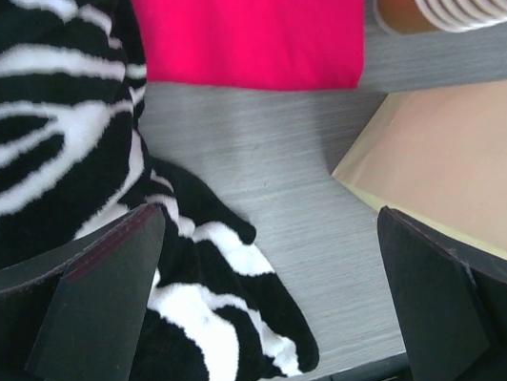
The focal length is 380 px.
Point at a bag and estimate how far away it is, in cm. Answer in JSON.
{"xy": [479, 161], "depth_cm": 23.0}
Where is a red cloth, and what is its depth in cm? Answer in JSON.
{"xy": [237, 10], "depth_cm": 33.0}
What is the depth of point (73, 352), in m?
0.083
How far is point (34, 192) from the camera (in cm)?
19.2
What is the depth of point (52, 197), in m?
0.196
